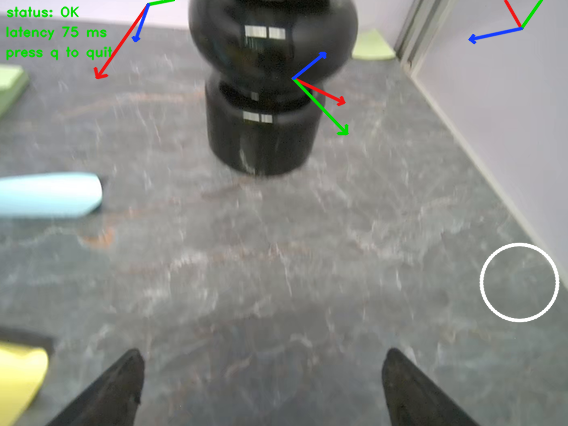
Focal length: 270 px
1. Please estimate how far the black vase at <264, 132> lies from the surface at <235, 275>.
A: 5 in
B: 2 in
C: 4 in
C
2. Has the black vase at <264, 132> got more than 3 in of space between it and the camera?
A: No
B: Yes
B
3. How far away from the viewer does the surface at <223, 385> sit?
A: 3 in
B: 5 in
B
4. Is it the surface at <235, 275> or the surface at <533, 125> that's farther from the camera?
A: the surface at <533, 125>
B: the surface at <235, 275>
A
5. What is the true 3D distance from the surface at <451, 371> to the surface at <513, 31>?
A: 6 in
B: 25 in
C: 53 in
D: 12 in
D
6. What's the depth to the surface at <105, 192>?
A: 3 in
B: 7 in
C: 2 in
B
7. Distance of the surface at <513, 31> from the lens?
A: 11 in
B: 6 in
A
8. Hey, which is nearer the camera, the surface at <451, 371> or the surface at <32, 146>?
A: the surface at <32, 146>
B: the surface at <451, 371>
B
